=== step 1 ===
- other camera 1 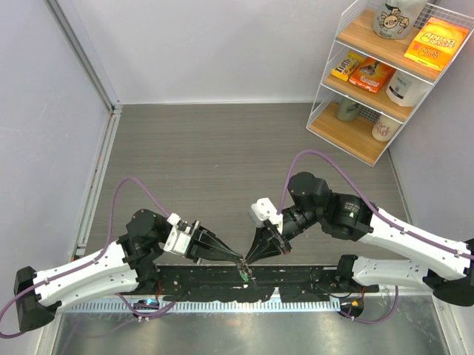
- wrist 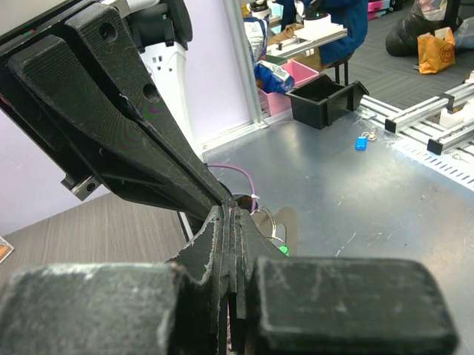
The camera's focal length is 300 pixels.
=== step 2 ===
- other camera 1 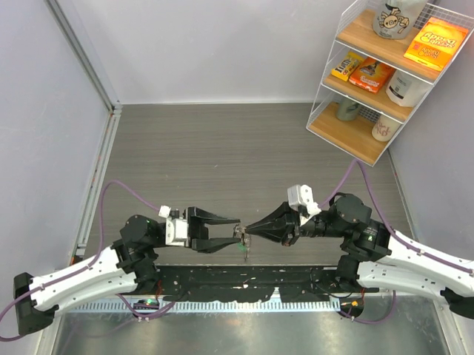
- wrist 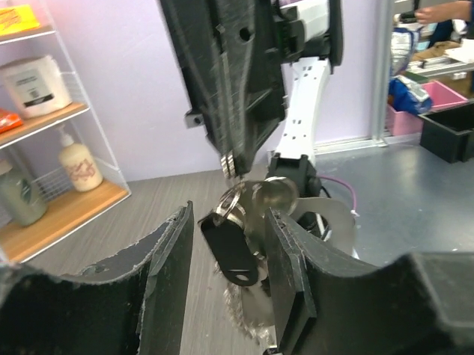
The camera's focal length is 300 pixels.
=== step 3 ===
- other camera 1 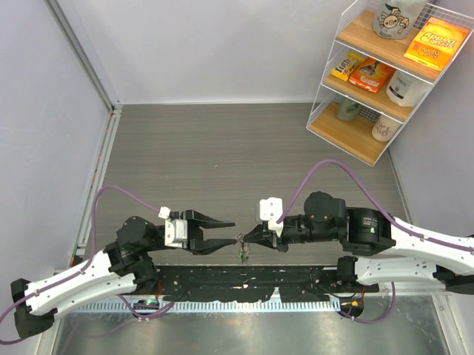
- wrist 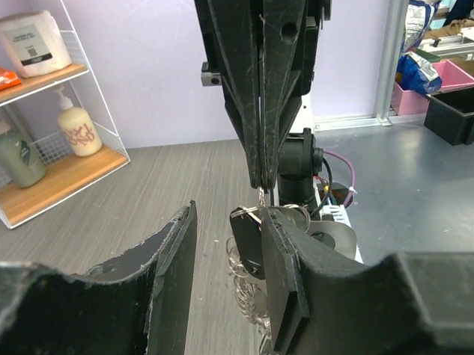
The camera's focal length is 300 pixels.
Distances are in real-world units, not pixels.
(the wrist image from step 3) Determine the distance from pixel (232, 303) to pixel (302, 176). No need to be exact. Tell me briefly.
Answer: Estimated: 9 in.
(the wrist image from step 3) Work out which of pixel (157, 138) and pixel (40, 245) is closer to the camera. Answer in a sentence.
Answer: The closer one is pixel (40, 245).
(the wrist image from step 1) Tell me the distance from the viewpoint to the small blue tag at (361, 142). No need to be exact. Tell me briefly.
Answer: About 25 in.
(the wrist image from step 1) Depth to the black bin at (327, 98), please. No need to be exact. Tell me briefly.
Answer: Estimated at 27 in.
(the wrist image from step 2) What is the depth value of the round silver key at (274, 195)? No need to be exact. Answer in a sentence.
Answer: The round silver key at (274, 195) sits about 6 in away.
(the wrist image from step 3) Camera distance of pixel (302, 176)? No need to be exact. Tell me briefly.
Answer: Around 19 in.
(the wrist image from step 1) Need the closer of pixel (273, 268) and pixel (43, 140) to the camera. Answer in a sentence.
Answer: It looks like pixel (273, 268) is nearer.
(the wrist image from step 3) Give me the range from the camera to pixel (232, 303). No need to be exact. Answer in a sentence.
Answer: I'd estimate 17 in.
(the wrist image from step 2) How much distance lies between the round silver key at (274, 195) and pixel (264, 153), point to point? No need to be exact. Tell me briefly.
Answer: Around 27 in, point to point.
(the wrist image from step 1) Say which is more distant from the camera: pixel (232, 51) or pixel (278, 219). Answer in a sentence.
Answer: It would be pixel (232, 51).
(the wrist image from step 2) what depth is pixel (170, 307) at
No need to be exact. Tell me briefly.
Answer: Somewhere near 4 in.
